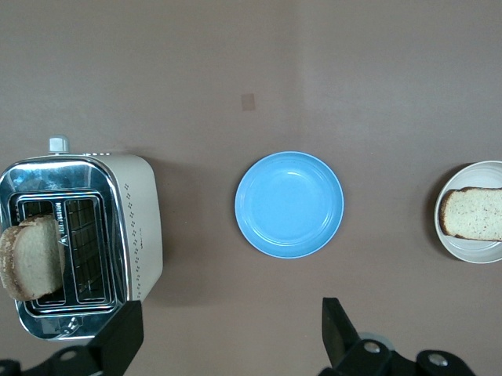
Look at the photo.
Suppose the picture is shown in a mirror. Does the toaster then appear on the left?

no

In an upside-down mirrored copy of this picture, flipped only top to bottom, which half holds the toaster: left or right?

left

